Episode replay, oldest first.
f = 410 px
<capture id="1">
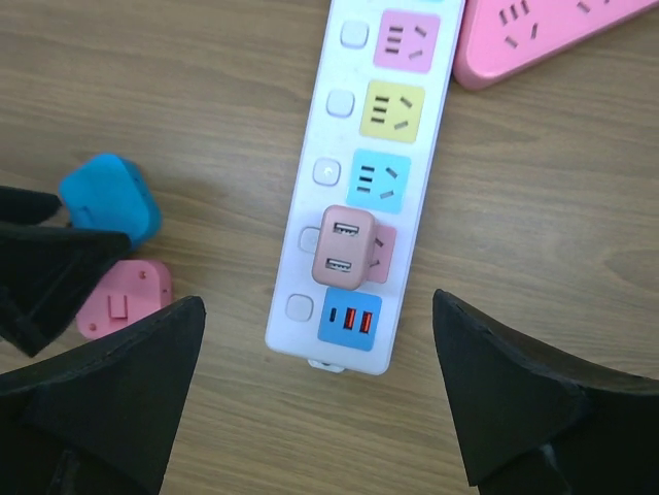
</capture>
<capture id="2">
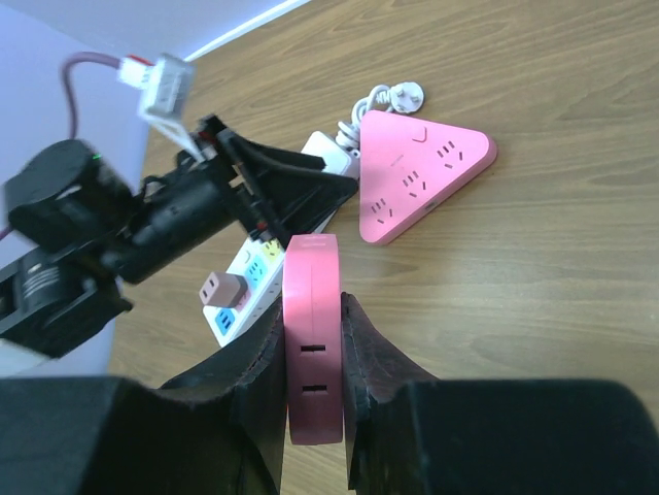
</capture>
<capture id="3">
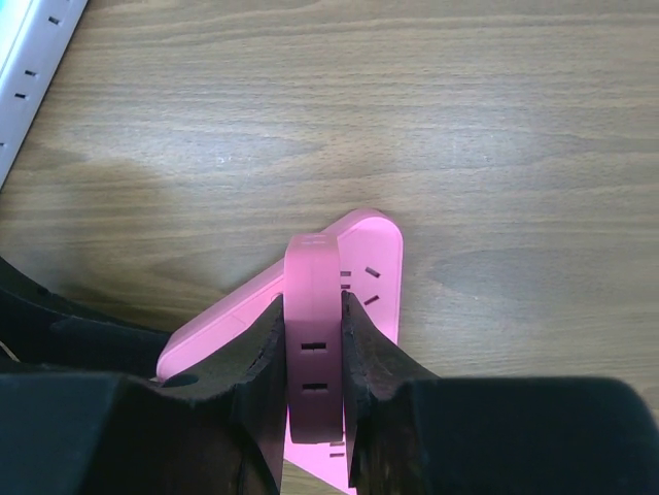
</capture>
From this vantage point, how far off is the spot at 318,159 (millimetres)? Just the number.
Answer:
216
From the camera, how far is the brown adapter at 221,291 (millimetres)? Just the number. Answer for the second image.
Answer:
500
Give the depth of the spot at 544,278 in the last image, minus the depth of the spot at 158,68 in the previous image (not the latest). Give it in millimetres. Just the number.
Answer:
-57
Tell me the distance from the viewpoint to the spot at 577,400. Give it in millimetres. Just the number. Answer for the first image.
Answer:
63
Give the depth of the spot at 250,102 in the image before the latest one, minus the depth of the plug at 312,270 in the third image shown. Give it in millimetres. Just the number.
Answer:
516
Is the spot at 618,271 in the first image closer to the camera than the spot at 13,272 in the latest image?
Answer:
Nope
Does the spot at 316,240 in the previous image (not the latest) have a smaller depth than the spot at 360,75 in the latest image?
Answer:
Yep
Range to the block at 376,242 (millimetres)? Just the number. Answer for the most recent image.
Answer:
192
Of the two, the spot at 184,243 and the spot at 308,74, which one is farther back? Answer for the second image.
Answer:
spot at 308,74
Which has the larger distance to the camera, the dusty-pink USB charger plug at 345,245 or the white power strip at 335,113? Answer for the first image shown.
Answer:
white power strip
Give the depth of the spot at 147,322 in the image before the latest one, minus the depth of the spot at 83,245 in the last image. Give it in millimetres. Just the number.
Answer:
497
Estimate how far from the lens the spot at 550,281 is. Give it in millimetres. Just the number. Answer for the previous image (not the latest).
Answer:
325
